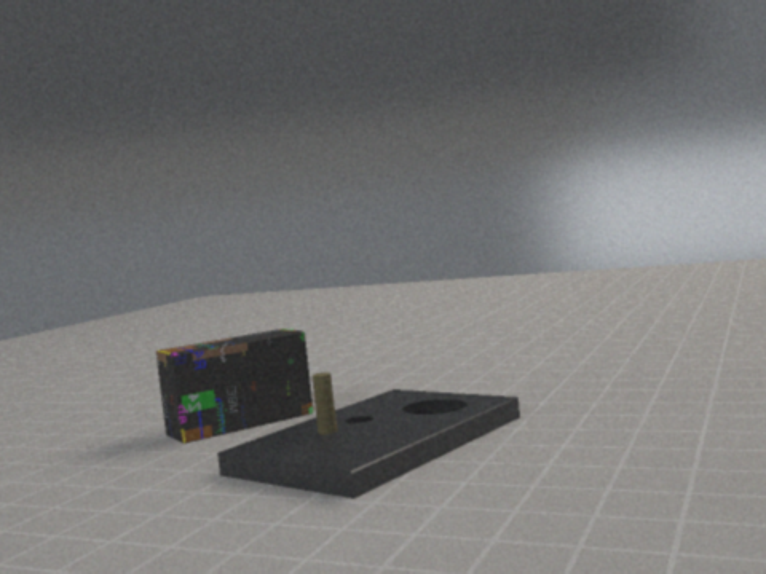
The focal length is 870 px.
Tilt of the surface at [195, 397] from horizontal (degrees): 90°
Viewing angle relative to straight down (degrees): 85°
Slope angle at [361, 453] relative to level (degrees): 0°
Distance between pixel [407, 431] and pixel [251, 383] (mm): 94 mm
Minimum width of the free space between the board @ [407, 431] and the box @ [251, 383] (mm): 31 mm
